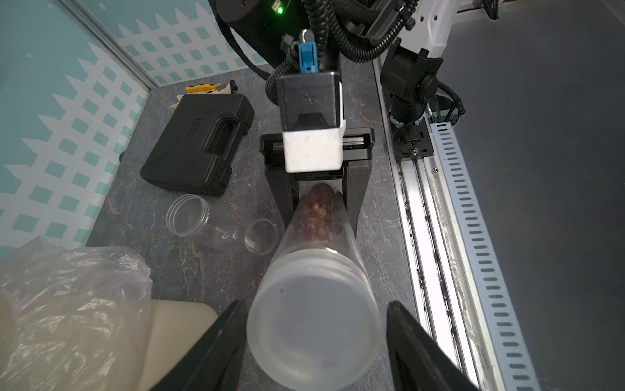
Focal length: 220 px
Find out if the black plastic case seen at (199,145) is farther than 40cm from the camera yes
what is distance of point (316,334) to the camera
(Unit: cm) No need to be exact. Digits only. 9
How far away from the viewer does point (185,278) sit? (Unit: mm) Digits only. 426
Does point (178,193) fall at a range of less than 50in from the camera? yes
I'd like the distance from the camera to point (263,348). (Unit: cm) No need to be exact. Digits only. 9
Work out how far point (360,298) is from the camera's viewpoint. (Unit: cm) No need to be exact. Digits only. 8
